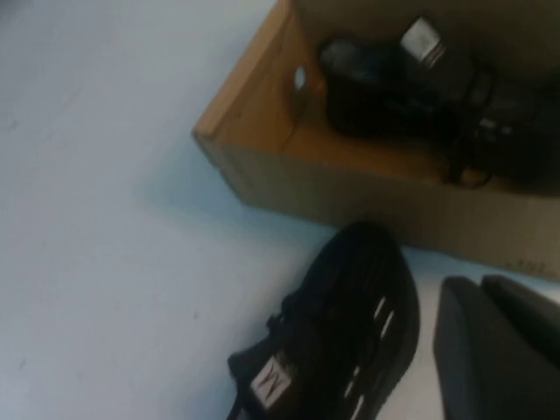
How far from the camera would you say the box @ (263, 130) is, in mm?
I'd estimate 542 millimeters.
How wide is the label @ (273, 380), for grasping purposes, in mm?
Just about 27 millimeters.
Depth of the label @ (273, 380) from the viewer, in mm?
Somewhere near 374 millimeters.
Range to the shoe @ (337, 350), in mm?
389 millimeters from the camera.
